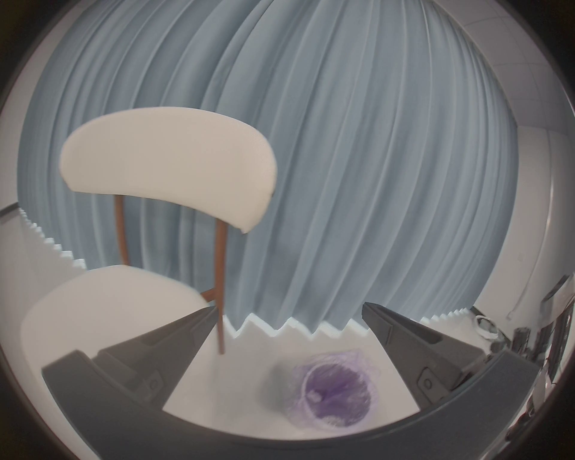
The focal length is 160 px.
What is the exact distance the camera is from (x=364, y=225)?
543 millimetres

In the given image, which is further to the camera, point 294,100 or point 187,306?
point 294,100

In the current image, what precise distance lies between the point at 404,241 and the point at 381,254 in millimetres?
169

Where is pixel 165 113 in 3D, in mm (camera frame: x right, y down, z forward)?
(-207, -198, 178)

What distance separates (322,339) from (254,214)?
0.88 meters

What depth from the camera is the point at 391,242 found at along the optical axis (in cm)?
58.1

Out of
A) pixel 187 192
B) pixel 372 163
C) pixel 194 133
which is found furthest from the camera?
pixel 372 163

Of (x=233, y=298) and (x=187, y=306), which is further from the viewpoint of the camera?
(x=233, y=298)

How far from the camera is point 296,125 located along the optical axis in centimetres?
46.7

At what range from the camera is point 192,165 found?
0.22 metres

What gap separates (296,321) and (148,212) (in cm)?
85.6

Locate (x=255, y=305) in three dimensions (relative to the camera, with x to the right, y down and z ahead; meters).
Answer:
(-0.161, 0.381, 0.726)

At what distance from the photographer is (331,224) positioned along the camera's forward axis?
0.61 m

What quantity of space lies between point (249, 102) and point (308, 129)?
0.709 feet

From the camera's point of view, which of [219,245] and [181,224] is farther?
[181,224]

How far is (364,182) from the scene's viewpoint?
521 millimetres

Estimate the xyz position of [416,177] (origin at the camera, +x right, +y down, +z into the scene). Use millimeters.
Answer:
(525, -216, 494)

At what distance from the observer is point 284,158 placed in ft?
1.64

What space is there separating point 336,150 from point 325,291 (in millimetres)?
580

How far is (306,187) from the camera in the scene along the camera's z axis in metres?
0.51

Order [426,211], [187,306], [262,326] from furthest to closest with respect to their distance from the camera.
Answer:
[262,326]
[426,211]
[187,306]

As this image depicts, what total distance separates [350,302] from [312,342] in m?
0.30

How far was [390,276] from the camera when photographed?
690 millimetres
